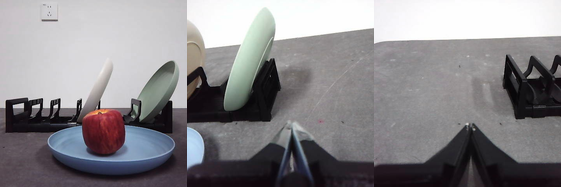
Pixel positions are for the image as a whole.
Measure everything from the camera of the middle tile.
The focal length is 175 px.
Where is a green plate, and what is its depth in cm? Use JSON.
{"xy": [248, 58], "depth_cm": 24.2}
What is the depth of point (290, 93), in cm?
39.7
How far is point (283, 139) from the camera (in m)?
0.100
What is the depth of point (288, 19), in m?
0.721
